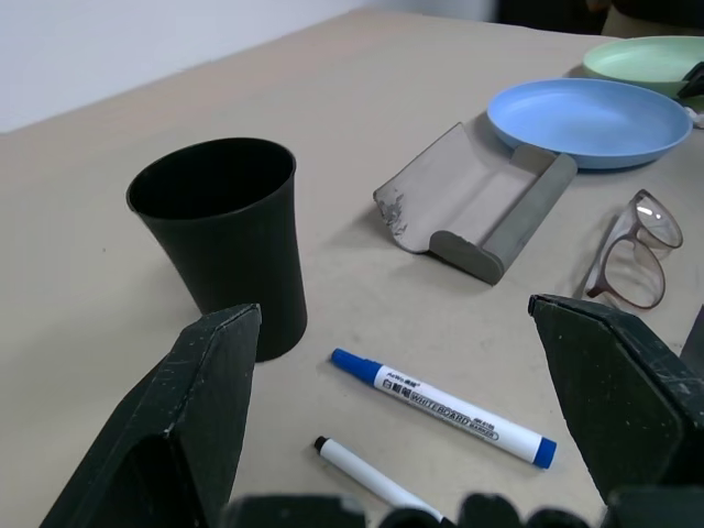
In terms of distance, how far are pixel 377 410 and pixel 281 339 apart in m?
0.068

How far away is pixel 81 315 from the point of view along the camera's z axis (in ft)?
0.967

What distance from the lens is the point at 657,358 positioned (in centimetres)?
6.8

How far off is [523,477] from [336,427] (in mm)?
94

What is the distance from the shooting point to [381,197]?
1.059 ft

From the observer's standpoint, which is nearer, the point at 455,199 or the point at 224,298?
the point at 224,298

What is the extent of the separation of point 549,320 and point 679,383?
0.036 m

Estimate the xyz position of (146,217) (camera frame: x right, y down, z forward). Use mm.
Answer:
(-87, -21, 182)

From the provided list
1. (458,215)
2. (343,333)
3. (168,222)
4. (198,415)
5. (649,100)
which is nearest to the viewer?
(198,415)

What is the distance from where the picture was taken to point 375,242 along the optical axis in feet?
1.102

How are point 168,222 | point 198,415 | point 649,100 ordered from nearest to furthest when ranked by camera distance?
1. point 198,415
2. point 168,222
3. point 649,100

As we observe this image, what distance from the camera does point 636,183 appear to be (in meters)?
0.367

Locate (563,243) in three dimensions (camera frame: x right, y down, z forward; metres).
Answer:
(0.155, -0.017, 0.318)

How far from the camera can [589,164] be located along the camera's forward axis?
375 mm

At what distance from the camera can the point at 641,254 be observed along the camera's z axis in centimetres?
30.5

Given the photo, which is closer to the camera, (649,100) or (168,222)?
(168,222)

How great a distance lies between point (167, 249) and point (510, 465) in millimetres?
194

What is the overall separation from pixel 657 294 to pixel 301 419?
239 millimetres

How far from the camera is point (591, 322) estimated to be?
0.080 meters

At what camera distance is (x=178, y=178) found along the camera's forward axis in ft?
0.743

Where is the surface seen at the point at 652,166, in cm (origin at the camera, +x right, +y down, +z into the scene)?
(26.8, -8.9, 38.3)

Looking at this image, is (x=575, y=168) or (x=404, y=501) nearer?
(x=404, y=501)
